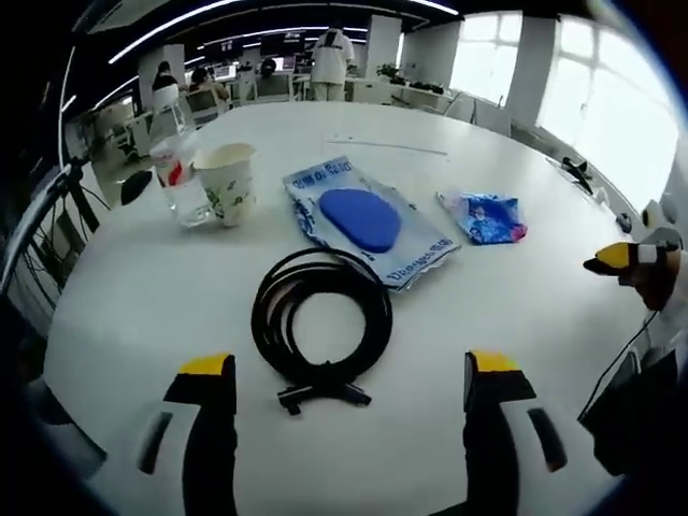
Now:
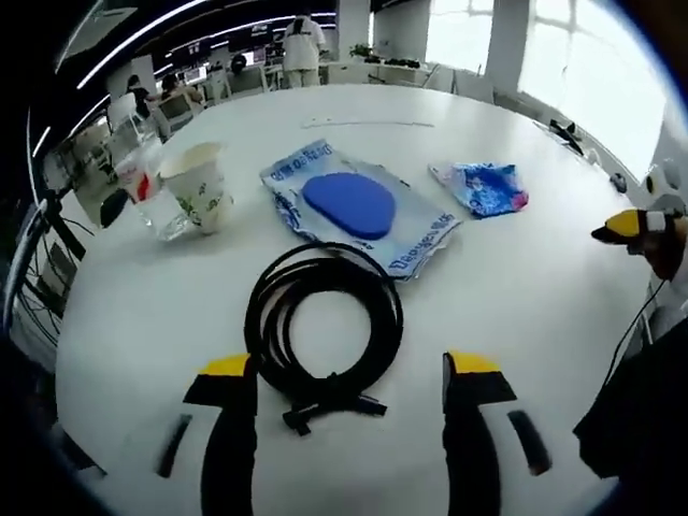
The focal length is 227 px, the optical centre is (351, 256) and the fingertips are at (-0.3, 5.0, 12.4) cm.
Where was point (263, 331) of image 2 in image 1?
[270, 320]
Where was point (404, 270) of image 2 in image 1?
[398, 281]
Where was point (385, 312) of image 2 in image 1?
[379, 317]
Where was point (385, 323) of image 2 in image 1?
[378, 326]
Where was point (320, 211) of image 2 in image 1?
[333, 221]
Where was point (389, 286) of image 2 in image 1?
[384, 294]
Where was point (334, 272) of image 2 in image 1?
[338, 277]
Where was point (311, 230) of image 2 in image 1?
[322, 236]
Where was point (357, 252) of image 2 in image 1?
[358, 260]
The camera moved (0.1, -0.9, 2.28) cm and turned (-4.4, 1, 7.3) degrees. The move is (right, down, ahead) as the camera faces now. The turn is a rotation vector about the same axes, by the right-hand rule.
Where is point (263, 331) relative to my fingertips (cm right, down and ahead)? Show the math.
In image 1: (270, 320)
Lens distortion: too large to triangulate
Depth ~ 14.2 cm
Right of the camera ~ -6.0 cm
Down from the camera ~ 5.2 cm
Offset = (right, down, depth) - fingertips = (-6.0, 5.2, 14.2) - (-0.3, 5.0, 12.4) = (-5.7, 0.2, 1.8) cm
Is that point where the fingertips would close? no
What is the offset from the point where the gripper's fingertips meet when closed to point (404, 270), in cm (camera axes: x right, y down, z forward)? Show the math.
In image 1: (398, 281)
Lens distortion: small
Without the rotation = (398, 281) rotated by (4.4, -1, -7.3) degrees = (395, 258)
Disparity in y = 258 - 270 = -12 px
Pixels from centre = 258 - 256 = 2 px
Depth = (focal length * move down - pixels from centre * move ahead) / disparity = (227 * (-0.9) - 2 * 2.28) / (-12) = (-204.3 - 4.56) / (-12) = -208.86 / (-12) = 17.4 cm
Right of the camera = (x - centre x) * depth / focal length = (404 - 351) * 17.4 / 227 = 4.1 cm
Down from the camera = (y - centre y) * depth / focal length = (270 - 256) * 17.4 / 227 = 1.1 cm
Offset = (right, down, depth) - fingertips = (4.1, 1.1, 17.4) - (-0.3, 5.0, 12.4) = (4.4, -3.9, 5.0) cm
Is that point where the fingertips would close? no
